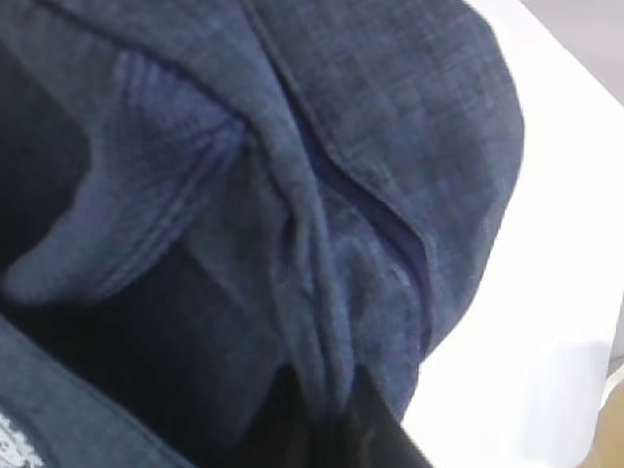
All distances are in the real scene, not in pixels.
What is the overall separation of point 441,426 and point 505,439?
0.169 feet

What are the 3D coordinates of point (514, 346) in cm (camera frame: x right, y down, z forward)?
(13.2, 7.4, 42.6)

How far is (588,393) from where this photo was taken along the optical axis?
0.452 meters

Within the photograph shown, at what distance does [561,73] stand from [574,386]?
0.362m

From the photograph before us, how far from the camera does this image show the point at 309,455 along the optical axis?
9.1 centimetres

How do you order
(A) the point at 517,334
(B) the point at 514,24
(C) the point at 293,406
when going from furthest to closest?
(B) the point at 514,24, (A) the point at 517,334, (C) the point at 293,406

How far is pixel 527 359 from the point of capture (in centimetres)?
42.7

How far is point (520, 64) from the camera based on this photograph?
0.631 metres

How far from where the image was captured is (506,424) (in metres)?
0.387

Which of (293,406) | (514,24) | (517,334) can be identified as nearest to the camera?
(293,406)

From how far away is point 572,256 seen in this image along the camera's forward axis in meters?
0.520

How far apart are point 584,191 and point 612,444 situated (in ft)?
5.055

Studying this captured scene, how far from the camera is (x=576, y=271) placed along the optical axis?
51.4 cm

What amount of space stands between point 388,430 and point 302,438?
0.041 ft

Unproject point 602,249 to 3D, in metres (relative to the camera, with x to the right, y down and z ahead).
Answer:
(0.244, 0.013, 0.552)

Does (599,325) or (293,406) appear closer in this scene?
(293,406)

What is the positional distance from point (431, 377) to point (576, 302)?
186mm

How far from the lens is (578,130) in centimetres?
63.7

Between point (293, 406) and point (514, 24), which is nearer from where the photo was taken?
point (293, 406)

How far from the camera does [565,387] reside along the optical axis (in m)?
0.439

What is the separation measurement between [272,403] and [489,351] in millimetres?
332

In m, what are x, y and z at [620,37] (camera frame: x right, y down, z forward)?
(0.495, -0.314, 1.059)
